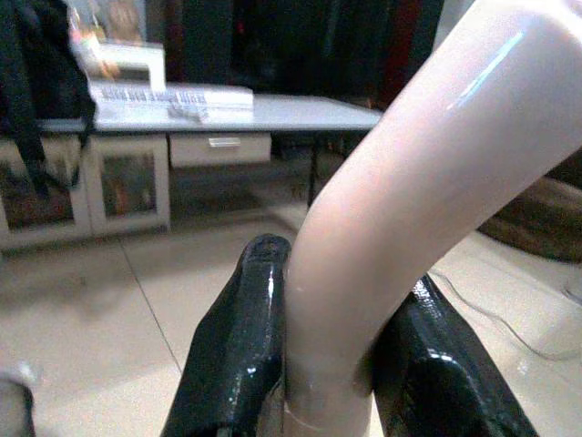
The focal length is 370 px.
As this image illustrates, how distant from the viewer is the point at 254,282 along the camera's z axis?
2.53 inches

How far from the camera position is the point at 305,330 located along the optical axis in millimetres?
68

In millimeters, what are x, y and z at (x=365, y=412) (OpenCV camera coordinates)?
(16, 41, 78)

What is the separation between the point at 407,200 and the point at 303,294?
0.080 feet

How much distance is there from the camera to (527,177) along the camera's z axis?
0.197ft

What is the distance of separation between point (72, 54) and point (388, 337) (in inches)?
37.37

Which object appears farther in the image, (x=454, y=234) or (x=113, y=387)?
(x=113, y=387)

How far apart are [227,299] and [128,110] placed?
108.2 centimetres

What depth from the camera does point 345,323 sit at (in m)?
0.066

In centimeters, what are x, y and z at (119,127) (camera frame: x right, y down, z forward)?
(-39.8, -21.2, 84.7)

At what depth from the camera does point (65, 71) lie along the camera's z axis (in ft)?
2.555

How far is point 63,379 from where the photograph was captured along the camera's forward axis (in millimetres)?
932

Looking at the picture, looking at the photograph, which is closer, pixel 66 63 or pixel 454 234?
pixel 454 234

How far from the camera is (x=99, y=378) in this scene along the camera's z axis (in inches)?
37.06

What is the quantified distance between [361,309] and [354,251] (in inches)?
0.43

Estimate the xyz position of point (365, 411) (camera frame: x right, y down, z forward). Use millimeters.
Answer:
(16, 41, 78)

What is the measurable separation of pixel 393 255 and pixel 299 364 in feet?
0.091

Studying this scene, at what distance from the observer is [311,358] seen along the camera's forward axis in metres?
0.068

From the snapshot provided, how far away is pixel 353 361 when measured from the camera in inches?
2.71

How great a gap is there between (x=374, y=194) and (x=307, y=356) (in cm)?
3.3

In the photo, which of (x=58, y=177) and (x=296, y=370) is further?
(x=58, y=177)
